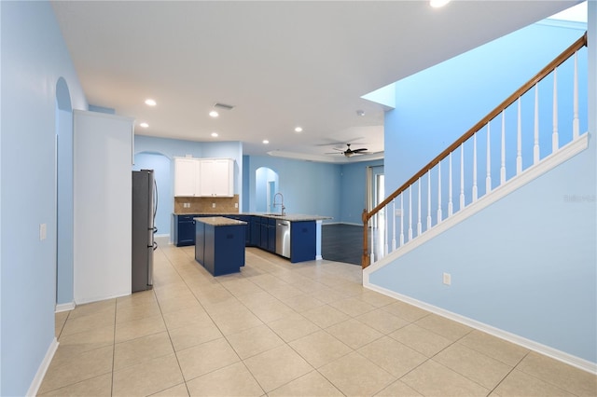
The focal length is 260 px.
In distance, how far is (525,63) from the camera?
10.9 feet

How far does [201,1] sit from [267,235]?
4802 millimetres

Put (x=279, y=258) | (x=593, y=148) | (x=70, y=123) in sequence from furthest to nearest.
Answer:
(x=279, y=258) → (x=70, y=123) → (x=593, y=148)

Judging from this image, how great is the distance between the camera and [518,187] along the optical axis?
7.80ft

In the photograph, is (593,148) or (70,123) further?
(70,123)

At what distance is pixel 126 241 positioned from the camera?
3.48 m

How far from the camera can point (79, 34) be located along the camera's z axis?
256 centimetres

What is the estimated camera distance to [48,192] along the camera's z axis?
6.95 ft

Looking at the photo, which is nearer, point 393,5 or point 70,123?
point 393,5

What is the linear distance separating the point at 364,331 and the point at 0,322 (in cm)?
263

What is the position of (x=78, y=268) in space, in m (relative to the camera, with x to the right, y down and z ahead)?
(-2.72, 0.87, 3.22)

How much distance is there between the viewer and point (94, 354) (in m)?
2.21

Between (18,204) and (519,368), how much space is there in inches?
146

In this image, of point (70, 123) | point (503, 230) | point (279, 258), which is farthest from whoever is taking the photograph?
point (279, 258)

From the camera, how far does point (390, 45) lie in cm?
273

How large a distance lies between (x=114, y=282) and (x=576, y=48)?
5401 millimetres

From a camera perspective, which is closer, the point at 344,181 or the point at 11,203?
the point at 11,203

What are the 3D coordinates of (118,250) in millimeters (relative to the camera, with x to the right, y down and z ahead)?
(-2384, 684, 3436)

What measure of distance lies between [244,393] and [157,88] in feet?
13.2

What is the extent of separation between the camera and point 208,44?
8.98ft

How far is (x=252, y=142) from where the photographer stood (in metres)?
7.61

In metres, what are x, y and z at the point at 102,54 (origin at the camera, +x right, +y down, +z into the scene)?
(-2.21, -1.62, 2.93)

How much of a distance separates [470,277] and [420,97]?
2.89 metres
